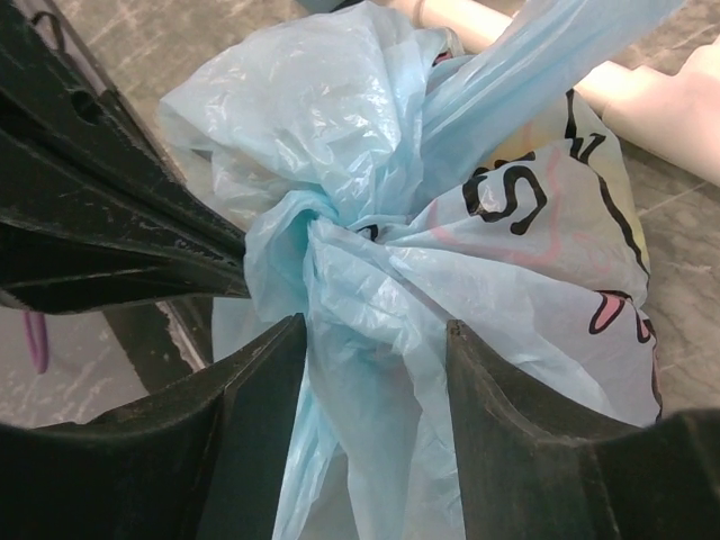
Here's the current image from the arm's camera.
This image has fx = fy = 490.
How much distance separates the camera from the white plastic pipe at [716, 125] in mm? Format: JSON -> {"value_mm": 203}
Checking: how far is the point at [312, 227] from my camera right now in mm? Format: JSON -> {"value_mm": 151}
what is distance of the point at [678, 86] to the camera
Give it in mm. Format: JSON -> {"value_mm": 214}
Which sits closer to the camera, the point at [223, 458] or the point at [397, 416], in this frame? Format: JSON -> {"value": "point at [223, 458]"}
what depth is the point at [329, 268] at
Give it in mm. Format: JSON -> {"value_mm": 146}
Guess how far the point at [357, 460] is from the lens. Give it in mm. Format: JSON -> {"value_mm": 148}
How far from the camera would you say the point at [269, 231] is in mm? Format: JSON -> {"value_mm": 152}
